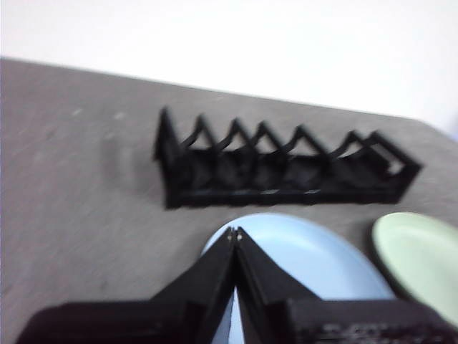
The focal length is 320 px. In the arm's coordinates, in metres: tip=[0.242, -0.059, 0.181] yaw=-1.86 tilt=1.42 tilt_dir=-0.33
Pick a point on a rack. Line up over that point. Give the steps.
Rack: pixel (283, 171)
Spot straight below the gripper: below the image
Gap right in the image ≈ 0.094 m
Gap up in the image ≈ 0.280 m
Image right, in the arm's axes = (cos(yaw), sin(yaw)) = (cos(-1.86), sin(-1.86)) = (-0.285, -0.958)
Image up, in the arm's axes = (-sin(yaw), cos(yaw)) = (0.958, -0.285)
Move = gap right · image right + gap up · image up = 0.094 · (-0.285, -0.958) + 0.280 · (0.958, -0.285) = (0.241, -0.170) m
Target = tip + move = (0.242, -0.059) + (0.241, -0.170) = (0.483, -0.229) m
Distance to move = √(0.241² + (-0.170)²) = 0.295 m
Lined up before the move (within 0.02 m)? 0.295 ≥ 0.02, so no
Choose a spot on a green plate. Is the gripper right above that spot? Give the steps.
Green plate: pixel (418, 259)
Spot straight below the gripper: below the image
Gap right in the image ≈ 0.296 m
Gap up in the image ≈ 0.224 m
Image right, in the arm's axes = (cos(yaw), sin(yaw)) = (cos(-1.86), sin(-1.86)) = (-0.285, -0.958)
Image up, in the arm's axes = (-sin(yaw), cos(yaw)) = (0.958, -0.285)
Move = gap right · image right + gap up · image up = 0.296 · (-0.285, -0.958) + 0.224 · (0.958, -0.285) = (0.130, -0.347) m
Target = tip + move = (0.242, -0.059) + (0.130, -0.347) = (0.372, -0.406) m
Distance to move = √(0.130² + (-0.347)²) = 0.371 m
Lined up (within 0.02 m)? 0.371 ≥ 0.02, so no
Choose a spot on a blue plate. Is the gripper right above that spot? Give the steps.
Blue plate: pixel (308, 259)
Spot straight below the gripper: below the image
Gap right in the image ≈ 0.130 m
Gap up in the image ≈ 0.180 m
Image right, in the arm's axes = (cos(yaw), sin(yaw)) = (cos(-1.86), sin(-1.86)) = (-0.285, -0.958)
Image up, in the arm's axes = (-sin(yaw), cos(yaw)) = (0.958, -0.285)
Move = gap right · image right + gap up · image up = 0.130 · (-0.285, -0.958) + 0.180 · (0.958, -0.285) = (0.135, -0.176) m
Target = tip + move = (0.242, -0.059) + (0.135, -0.176) = (0.377, -0.235) m
Distance to move = √(0.135² + (-0.176)²) = 0.222 m
Lined up (within 0.02 m)? 0.222 ≥ 0.02, so no
